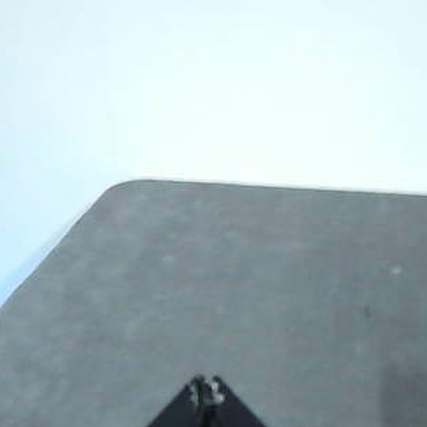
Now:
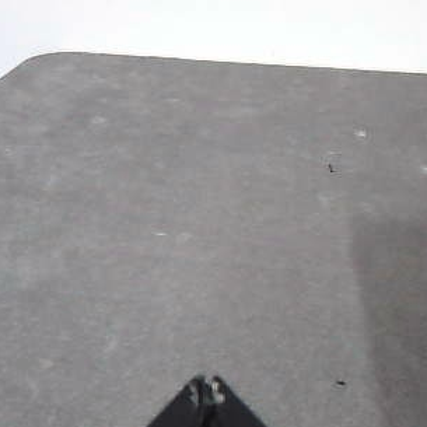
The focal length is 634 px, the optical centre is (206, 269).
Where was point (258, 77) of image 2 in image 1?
[306, 205]
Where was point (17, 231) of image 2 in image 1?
[105, 383]
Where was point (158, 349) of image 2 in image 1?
out of view
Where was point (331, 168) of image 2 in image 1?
[367, 311]
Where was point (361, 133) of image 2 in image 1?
[396, 270]
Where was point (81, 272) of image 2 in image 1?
hidden
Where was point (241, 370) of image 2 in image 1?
out of view
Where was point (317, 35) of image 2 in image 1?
[359, 164]
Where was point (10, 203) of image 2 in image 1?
[98, 353]
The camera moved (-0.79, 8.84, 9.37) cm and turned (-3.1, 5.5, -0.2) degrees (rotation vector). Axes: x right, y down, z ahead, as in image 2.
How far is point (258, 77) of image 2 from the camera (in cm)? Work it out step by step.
In image 1: (306, 205)
Lens distortion: small
Corrected for the turn = (306, 205) rotated by (3.1, -5.5, 0.2) degrees = (245, 171)
Parallax in y = 171 - 77 = 94 px
Pixels from centre = 171 - 269 = -98 px
Depth = (focal length * move down - pixels from centre * move ahead) / parallax = (634 * 8.84 - (-98) * 9.37) / 94 = (5604.56 - (-918.26)) / 94 = 6522.82 / 94 = 69.4 cm
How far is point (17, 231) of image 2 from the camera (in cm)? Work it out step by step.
In image 1: (105, 383)
Lens distortion: small
Corrected for the turn = (105, 383) rotated by (3.1, -5.5, 0.2) degrees = (42, 349)
Parallax in y = 349 - 231 = 118 px
Pixels from centre = 349 - 269 = 80 px
Depth = (focal length * move down - pixels from centre * move ahead) / parallax = (634 * 8.84 - 80 * 9.37) / 118 = (5604.56 - 749.6) / 118 = 4854.96 / 118 = 41.1 cm
